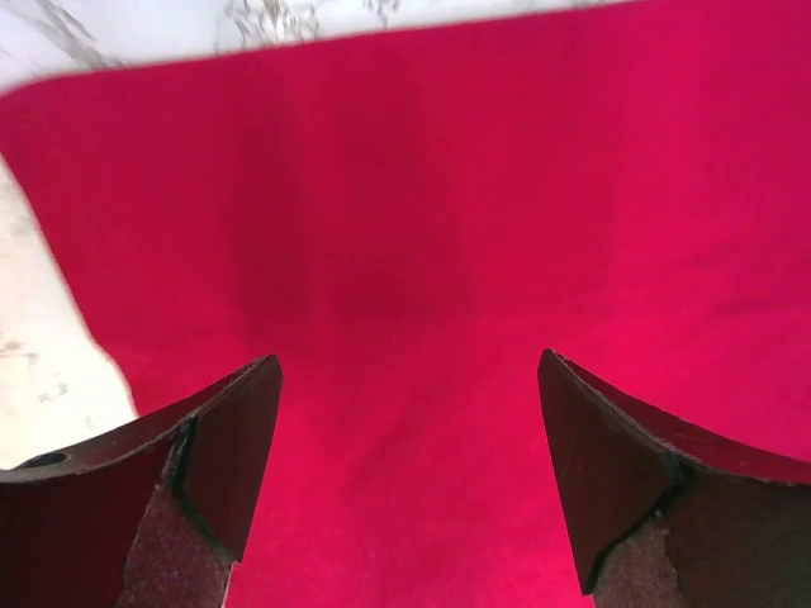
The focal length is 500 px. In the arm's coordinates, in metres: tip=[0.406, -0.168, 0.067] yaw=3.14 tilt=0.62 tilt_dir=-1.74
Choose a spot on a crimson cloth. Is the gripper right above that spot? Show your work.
Crimson cloth: pixel (407, 212)
Spot straight below the gripper: (392, 317)
Gap right in the image ≈ 0.006 m
Gap up in the image ≈ 0.042 m
Image right, in the arm's axes = (cos(yaw), sin(yaw)) = (cos(3.14), sin(3.14)) = (-1.000, 0.002)
Image up, in the arm's axes = (-sin(yaw), cos(yaw)) = (-0.002, -1.000)
Move = gap right × image right + gap up × image up = 0.006 × (-1.000, 0.002) + 0.042 × (-0.002, -1.000) = (-0.006, -0.042) m
New position = tip + move = (0.406, -0.168) + (-0.006, -0.042) = (0.400, -0.210) m
Length of the move = √((-0.006)² + (-0.042)²) = 0.042 m
Lined up (within 0.02 m)? 0.042 ≥ 0.02, so no
